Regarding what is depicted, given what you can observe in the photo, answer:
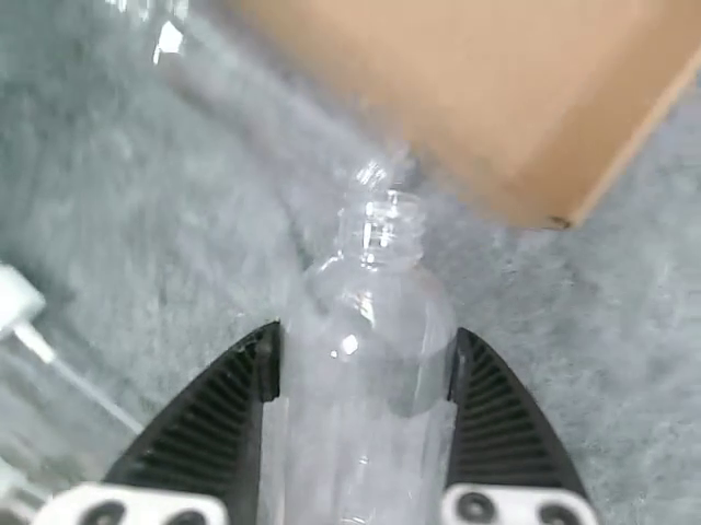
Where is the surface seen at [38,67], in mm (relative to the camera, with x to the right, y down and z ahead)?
(-115, -72, 185)

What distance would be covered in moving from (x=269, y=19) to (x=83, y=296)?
0.132 meters

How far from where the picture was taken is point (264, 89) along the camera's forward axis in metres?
0.197

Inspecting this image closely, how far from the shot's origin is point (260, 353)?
12.2 cm

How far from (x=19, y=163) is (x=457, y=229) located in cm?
17.6

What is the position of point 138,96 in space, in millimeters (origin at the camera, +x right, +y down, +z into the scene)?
(-80, -63, 190)

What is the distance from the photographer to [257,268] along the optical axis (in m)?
0.207

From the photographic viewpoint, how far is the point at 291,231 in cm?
20.6

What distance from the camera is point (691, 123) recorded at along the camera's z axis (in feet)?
0.706

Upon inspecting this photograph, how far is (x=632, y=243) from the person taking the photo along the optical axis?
223 millimetres

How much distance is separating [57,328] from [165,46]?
119 mm

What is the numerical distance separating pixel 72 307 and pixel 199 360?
0.054 metres

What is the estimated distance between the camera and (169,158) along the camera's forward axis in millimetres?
195

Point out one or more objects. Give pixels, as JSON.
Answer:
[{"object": "bottle", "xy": [368, 372]}]

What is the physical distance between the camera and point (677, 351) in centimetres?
23.2
